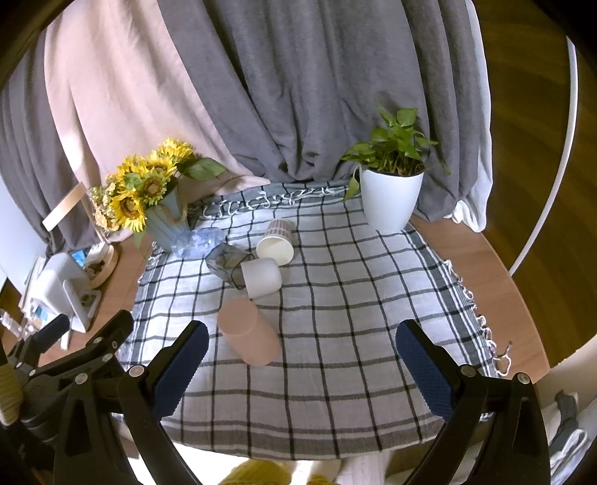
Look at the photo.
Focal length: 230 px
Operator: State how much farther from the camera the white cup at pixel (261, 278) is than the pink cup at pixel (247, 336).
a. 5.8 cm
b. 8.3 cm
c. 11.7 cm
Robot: c
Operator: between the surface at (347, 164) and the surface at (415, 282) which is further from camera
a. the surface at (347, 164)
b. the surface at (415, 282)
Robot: a
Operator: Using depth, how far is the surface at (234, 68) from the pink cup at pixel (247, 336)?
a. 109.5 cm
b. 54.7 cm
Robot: b
